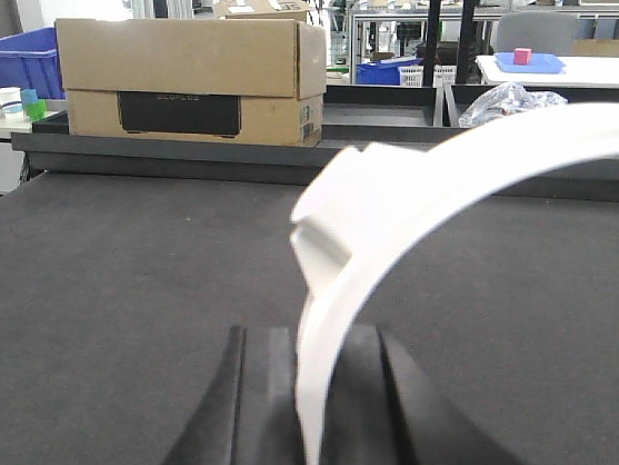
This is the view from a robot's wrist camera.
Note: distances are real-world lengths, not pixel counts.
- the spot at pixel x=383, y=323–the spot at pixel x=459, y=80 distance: 1455mm.
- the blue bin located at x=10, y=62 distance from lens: 1654mm.
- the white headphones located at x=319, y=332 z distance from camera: Not in view.
